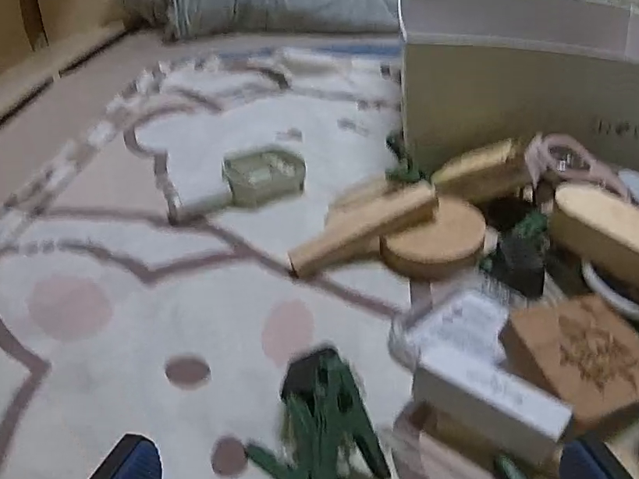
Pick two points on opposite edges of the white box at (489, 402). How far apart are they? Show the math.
True size: about 2.7 cm
Endpoints: (474, 432), (505, 371)
Size in pixels = sqrt((505 - 474)^2 + (432 - 371)^2) = 68 px
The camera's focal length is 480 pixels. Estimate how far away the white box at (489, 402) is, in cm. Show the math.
Distance from the camera = focal length * true size / size in pixels = 480 * 2.7 / 68 = 19.1 cm
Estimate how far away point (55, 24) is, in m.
0.822
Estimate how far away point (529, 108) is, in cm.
33.2
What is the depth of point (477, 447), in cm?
19.1
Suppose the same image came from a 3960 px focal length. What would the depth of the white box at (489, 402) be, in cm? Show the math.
Distance from the camera = focal length * true size / size in pixels = 3960 * 2.7 / 68 = 157.2 cm
